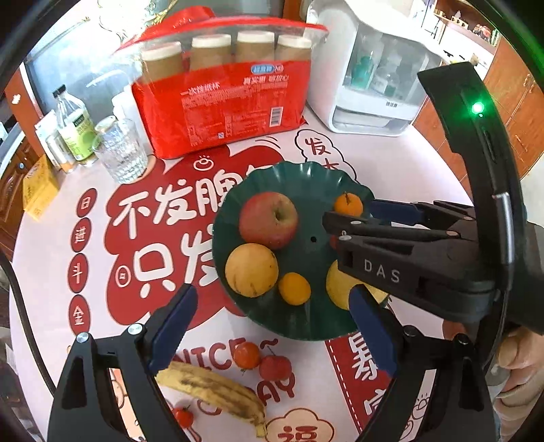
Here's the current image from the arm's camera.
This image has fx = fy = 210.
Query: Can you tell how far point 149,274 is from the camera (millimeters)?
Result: 228 millimeters
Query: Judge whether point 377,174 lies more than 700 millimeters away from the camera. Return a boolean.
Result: False
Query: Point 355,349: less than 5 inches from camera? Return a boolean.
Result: False
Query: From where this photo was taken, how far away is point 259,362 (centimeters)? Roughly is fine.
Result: 18 centimeters
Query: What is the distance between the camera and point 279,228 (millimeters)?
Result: 215 millimeters
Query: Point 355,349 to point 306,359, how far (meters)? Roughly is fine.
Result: 0.06 meters
